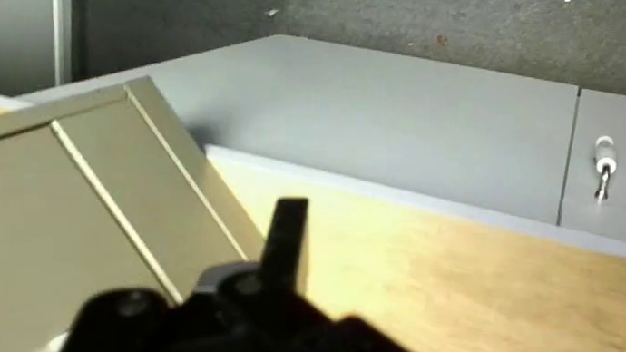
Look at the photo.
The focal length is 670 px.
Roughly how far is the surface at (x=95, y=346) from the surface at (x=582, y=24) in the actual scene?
~138.1 centimeters.
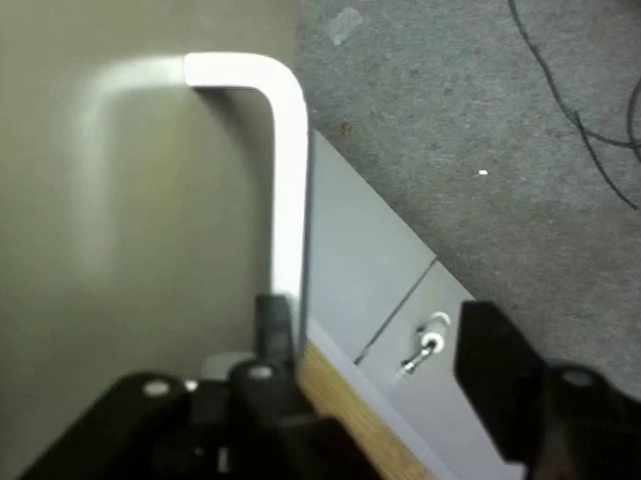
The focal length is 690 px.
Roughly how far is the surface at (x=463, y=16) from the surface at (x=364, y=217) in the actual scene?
~53.3 centimeters.
